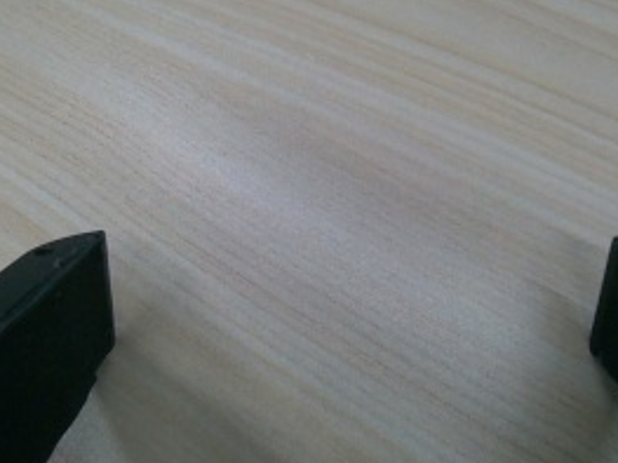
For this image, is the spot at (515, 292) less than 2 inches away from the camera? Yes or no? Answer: no
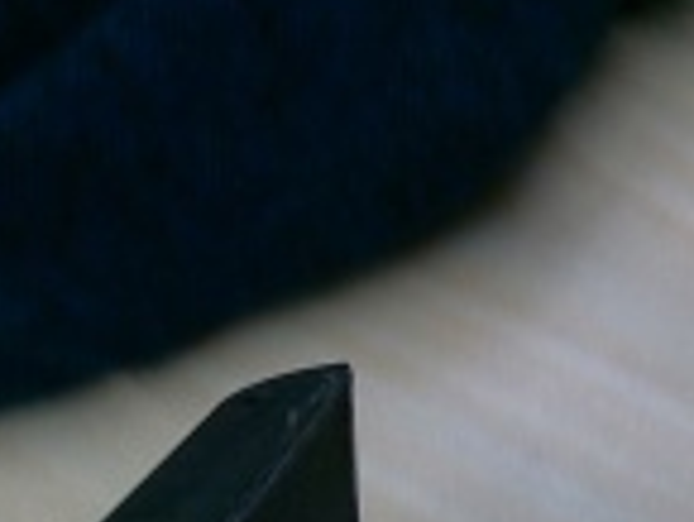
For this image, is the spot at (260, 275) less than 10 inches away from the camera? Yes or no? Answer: yes
